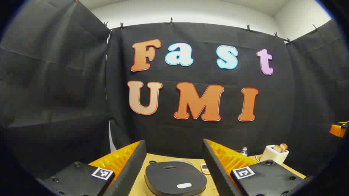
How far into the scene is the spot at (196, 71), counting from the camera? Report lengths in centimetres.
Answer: about 85.8 centimetres
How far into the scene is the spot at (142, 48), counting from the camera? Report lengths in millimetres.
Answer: about 943 millimetres
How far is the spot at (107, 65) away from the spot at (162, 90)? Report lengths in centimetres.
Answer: about 61.7 centimetres
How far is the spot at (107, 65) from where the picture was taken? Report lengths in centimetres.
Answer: about 99.0 centimetres
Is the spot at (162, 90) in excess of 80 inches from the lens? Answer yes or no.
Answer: no
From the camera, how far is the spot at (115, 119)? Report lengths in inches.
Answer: about 40.6 inches
